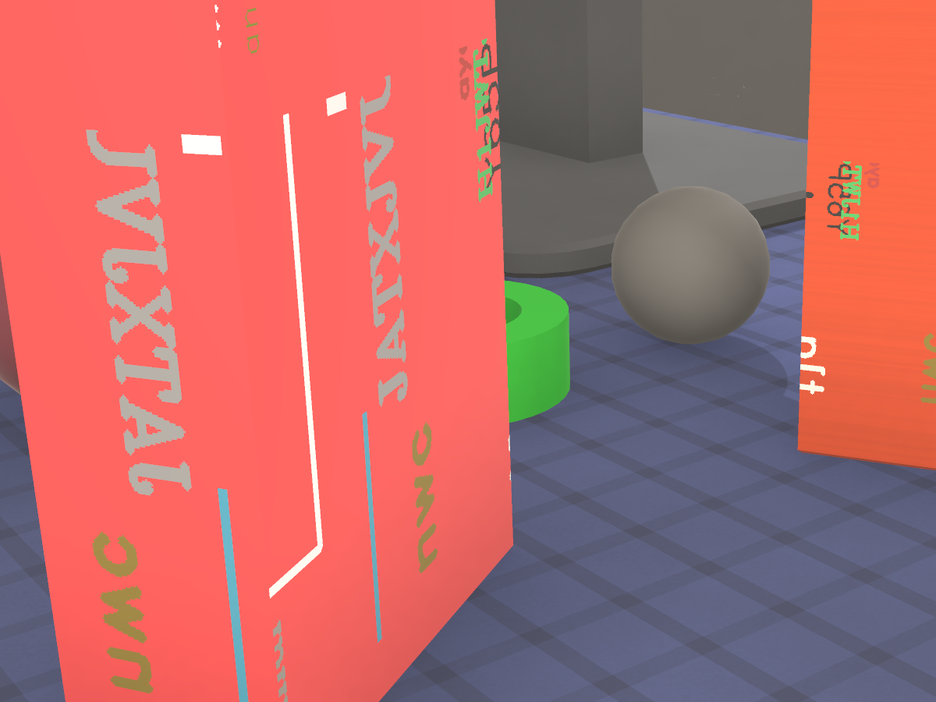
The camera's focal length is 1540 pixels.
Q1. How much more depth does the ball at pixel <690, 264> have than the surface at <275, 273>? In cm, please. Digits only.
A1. 17.3

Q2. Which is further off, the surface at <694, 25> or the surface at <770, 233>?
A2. surface at <694, 25>

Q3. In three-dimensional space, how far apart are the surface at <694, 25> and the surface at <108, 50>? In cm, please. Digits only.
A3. 308.0

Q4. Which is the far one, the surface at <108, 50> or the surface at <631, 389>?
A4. surface at <631, 389>

